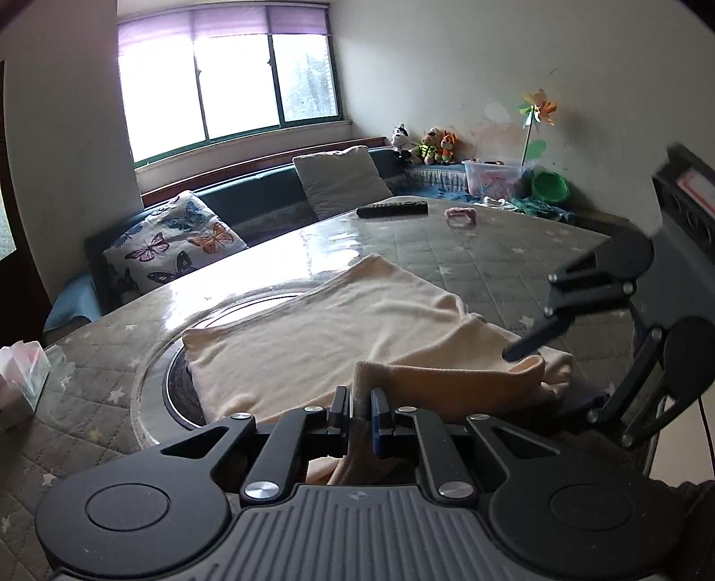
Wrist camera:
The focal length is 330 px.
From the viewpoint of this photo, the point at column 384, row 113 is 2.5 m away.
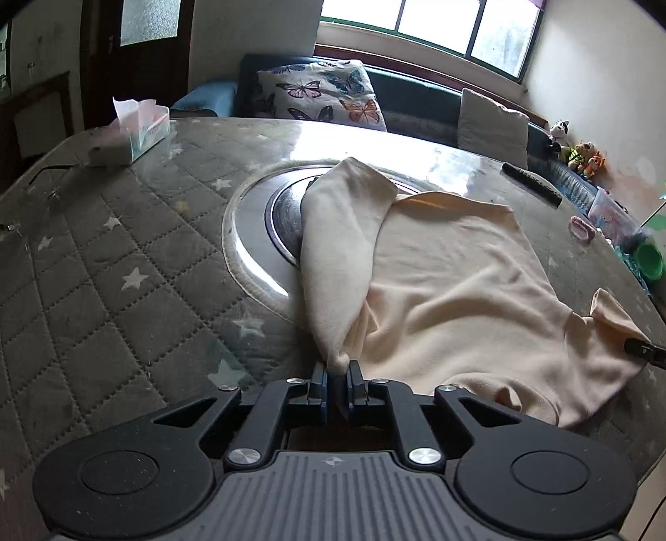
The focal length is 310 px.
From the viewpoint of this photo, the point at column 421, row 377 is 0.2 m away.
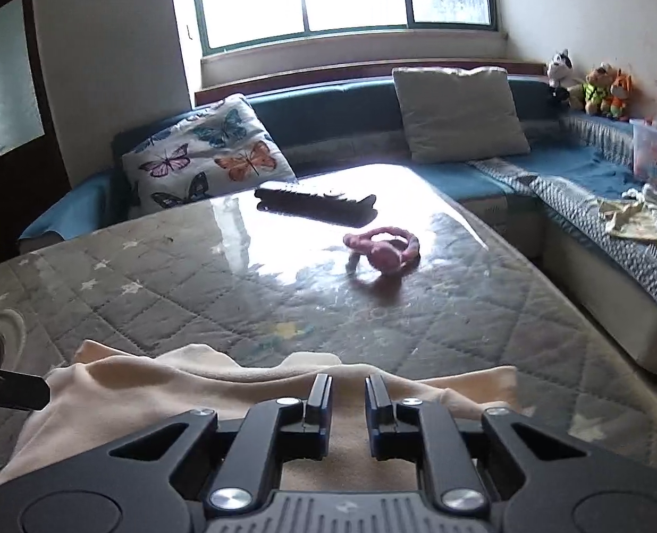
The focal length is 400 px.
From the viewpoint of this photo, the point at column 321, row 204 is 0.4 m away.
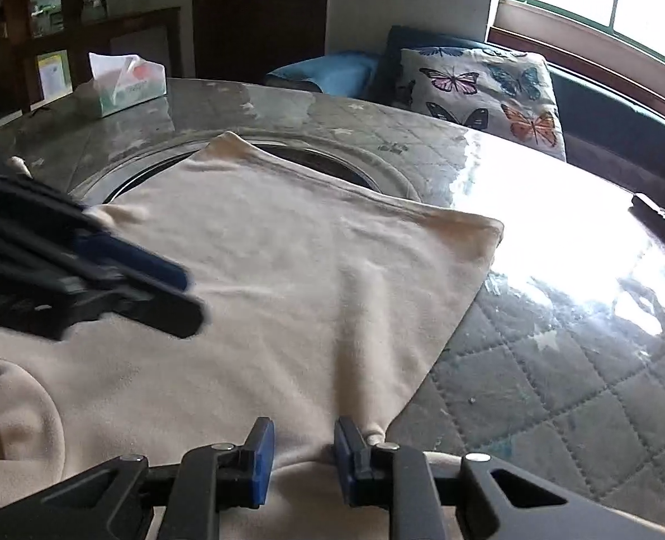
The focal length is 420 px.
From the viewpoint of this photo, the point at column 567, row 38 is 1.8 m away.
